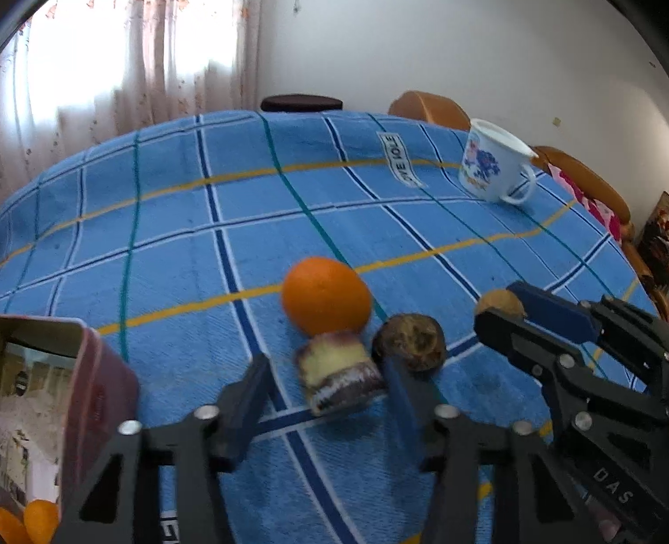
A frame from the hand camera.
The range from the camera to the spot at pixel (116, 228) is 19 centimeters.
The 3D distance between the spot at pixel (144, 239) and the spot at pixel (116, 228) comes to 5 centimeters.
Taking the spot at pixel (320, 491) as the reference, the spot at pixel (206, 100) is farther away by 131 centimeters.
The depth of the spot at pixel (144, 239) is 18 centimeters.
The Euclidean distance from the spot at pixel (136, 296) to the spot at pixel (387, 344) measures 16 centimeters.
